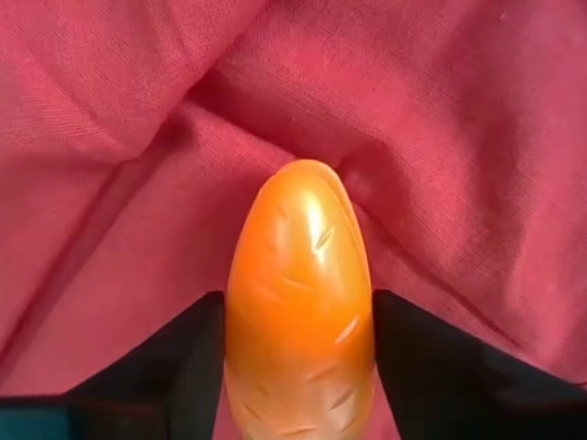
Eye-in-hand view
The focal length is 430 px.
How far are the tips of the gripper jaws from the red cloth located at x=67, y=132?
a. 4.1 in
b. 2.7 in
b
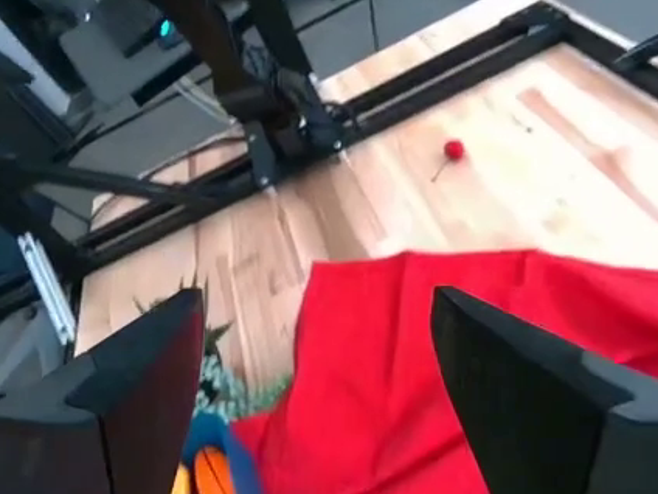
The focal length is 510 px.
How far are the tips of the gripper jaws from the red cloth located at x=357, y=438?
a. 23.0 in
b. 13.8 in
b
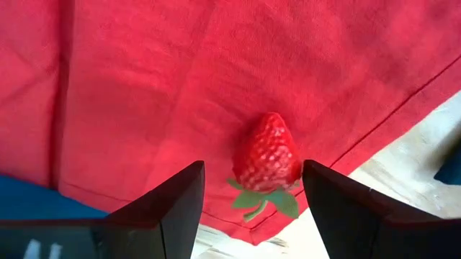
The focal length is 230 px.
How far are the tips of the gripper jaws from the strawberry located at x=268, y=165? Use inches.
0.4 in
